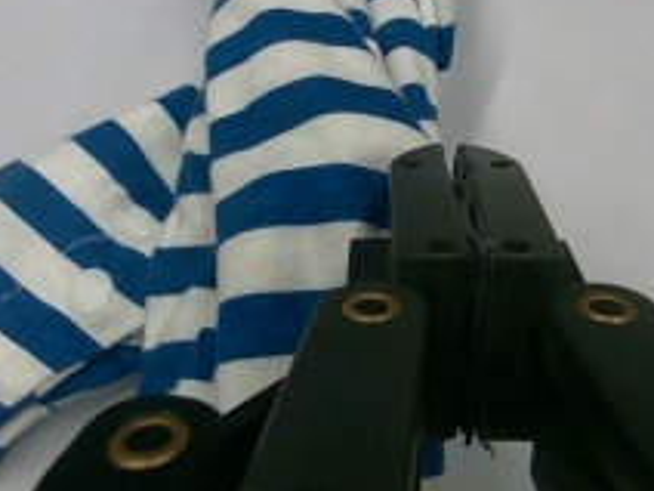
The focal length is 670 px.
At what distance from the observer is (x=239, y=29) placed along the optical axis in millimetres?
132

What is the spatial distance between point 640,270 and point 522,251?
0.220 ft

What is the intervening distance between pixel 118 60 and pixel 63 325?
0.078 m

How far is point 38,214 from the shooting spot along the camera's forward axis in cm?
14.9

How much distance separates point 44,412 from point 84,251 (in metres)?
0.031

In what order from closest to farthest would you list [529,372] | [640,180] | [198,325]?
[529,372]
[198,325]
[640,180]

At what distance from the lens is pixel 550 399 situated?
79 mm

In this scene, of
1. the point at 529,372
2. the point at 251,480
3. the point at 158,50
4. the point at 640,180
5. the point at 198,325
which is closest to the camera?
the point at 251,480

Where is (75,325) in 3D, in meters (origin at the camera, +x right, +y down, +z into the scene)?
(-0.046, 0.015, 0.129)

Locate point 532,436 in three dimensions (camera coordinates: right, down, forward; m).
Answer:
(0.027, 0.025, 0.084)

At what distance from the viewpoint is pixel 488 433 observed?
8.6cm

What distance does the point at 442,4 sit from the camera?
5.98 inches

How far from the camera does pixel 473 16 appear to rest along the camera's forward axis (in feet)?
0.559

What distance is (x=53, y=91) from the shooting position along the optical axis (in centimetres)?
17.5

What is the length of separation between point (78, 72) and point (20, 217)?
47 millimetres

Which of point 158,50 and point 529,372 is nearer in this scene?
point 529,372

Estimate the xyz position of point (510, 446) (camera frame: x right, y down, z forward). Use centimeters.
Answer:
(3.5, 3.8, 12.5)

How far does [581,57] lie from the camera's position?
16.2 centimetres

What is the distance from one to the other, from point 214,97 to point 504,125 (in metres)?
0.068

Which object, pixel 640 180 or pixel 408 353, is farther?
pixel 640 180

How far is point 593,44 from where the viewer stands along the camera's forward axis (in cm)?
16.3

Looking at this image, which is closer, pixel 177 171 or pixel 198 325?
pixel 198 325
